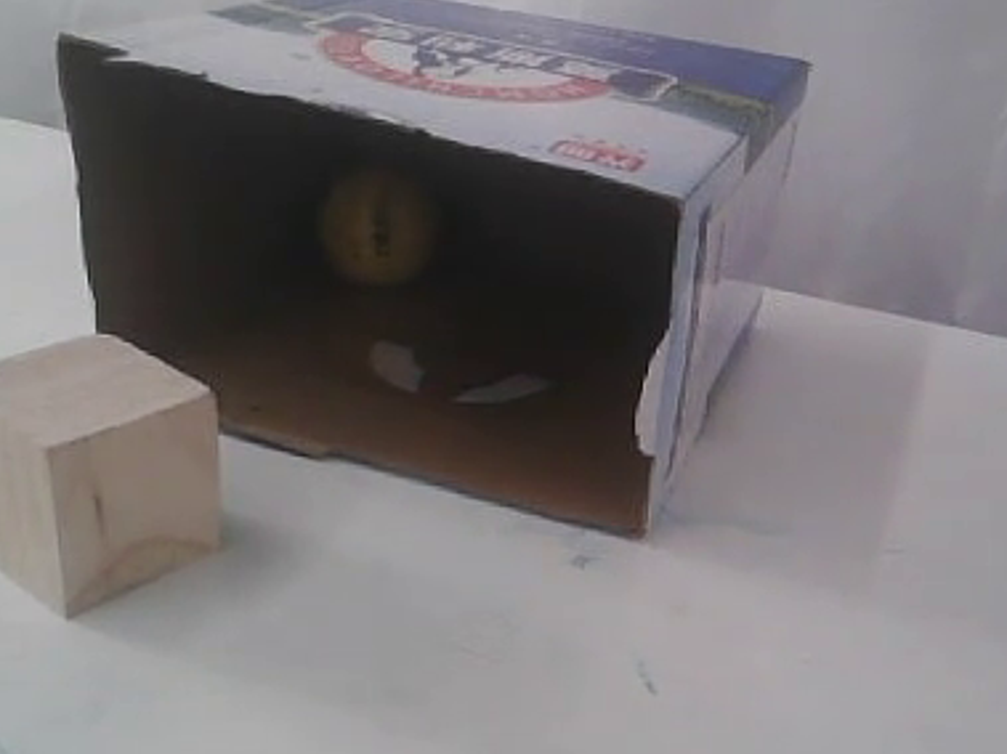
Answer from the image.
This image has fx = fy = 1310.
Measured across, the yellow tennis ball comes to 0.055 meters.
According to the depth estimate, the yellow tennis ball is 0.630 meters from the camera.
